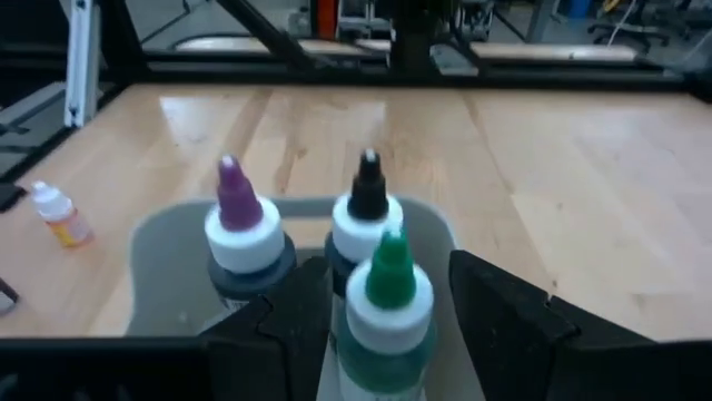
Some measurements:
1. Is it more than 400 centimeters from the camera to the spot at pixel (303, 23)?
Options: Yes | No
No
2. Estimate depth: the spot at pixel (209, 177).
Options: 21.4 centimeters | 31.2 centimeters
31.2 centimeters
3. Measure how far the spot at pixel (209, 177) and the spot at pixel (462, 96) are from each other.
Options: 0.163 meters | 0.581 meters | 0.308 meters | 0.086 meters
0.308 meters
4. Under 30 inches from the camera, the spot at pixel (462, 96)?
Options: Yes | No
Yes
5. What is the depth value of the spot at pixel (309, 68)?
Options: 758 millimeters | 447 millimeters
447 millimeters
